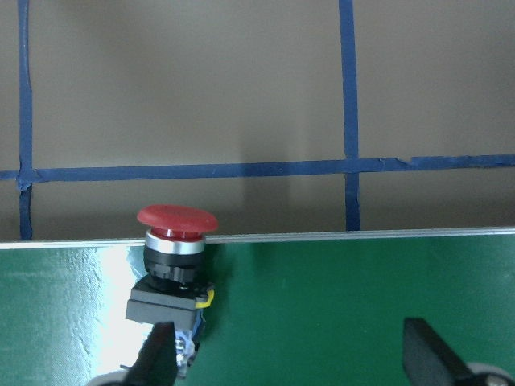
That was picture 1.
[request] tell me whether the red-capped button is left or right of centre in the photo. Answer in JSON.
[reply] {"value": "left"}
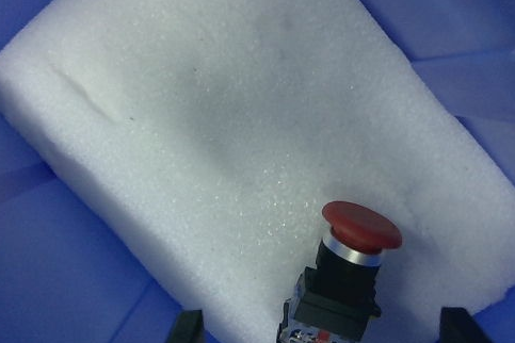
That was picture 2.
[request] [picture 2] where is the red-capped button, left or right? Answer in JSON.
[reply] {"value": "right"}
